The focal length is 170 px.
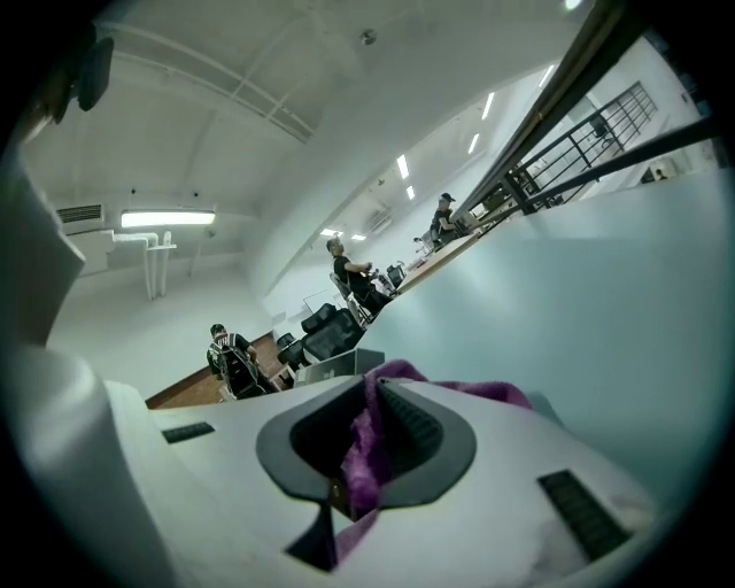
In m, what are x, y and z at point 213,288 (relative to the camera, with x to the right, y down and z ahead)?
(-3.014, -0.016, 2.673)

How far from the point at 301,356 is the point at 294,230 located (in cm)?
218.9

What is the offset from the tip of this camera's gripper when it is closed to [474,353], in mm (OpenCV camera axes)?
(135, 24, 78)

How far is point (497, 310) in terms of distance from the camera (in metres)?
0.222

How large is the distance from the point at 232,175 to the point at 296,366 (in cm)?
325.3

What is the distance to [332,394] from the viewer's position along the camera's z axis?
82 mm

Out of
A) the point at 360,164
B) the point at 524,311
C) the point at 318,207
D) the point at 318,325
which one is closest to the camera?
the point at 524,311

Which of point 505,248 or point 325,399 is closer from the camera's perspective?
point 325,399

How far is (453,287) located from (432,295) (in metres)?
0.091

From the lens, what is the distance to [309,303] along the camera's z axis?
173.26 inches

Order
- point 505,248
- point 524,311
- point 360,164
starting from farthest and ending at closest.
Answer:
1. point 360,164
2. point 505,248
3. point 524,311

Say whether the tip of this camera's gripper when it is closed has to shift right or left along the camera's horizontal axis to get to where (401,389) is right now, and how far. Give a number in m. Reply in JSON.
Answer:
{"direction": "right", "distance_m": 0.025}

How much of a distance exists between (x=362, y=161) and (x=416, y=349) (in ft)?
8.715

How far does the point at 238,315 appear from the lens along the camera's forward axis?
285.8 cm

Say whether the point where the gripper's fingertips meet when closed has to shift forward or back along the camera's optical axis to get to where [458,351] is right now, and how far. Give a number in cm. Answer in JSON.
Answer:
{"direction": "forward", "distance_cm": 10.4}

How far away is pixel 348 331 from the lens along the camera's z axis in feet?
4.892

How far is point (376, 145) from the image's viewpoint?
200.6 centimetres

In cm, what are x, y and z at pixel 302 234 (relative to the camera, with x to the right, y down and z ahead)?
(-110.4, -91.2, 269.9)

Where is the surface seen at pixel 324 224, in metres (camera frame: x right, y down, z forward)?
(-0.716, -1.047, 2.631)

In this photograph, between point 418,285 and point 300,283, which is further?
point 300,283

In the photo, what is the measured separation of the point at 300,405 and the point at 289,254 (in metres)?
3.194

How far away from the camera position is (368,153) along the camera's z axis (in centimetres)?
206.6

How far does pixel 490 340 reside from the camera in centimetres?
18.1

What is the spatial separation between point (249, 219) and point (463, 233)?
356.2cm

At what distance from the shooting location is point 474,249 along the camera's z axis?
2.260 feet

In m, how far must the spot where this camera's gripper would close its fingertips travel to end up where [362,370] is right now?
0.030

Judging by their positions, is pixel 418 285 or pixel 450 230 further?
pixel 450 230
